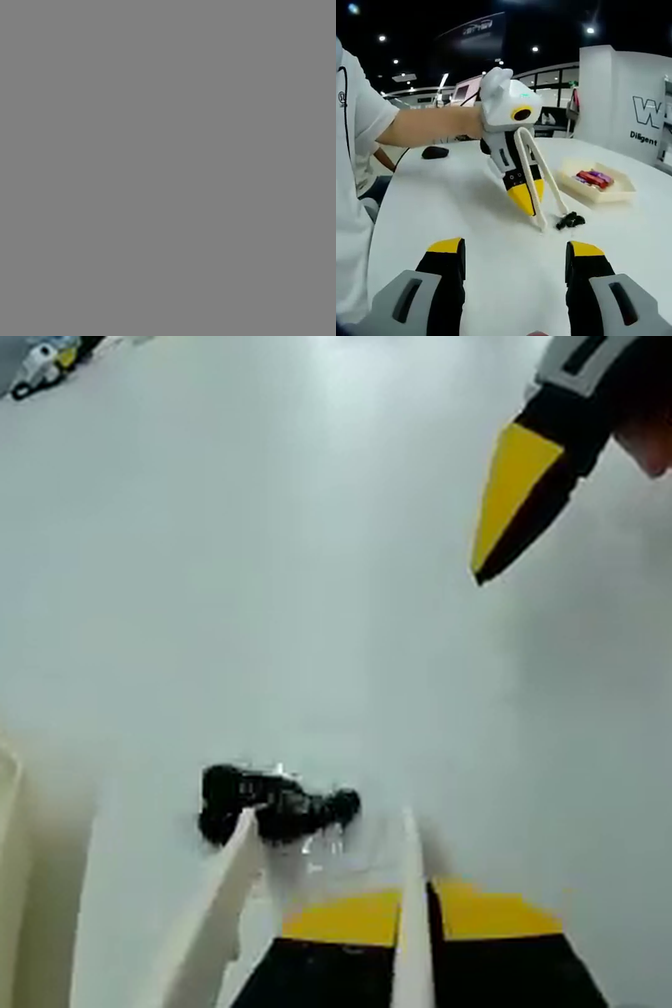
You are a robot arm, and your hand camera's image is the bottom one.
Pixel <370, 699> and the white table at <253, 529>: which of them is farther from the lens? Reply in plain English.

Farther: the white table at <253, 529>

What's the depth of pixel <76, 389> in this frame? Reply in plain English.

Depth: 69.4 centimeters.

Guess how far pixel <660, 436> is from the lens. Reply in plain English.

Close to 15.7 centimeters.

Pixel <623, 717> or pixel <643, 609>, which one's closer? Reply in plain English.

pixel <623, 717>

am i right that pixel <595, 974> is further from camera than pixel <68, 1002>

no

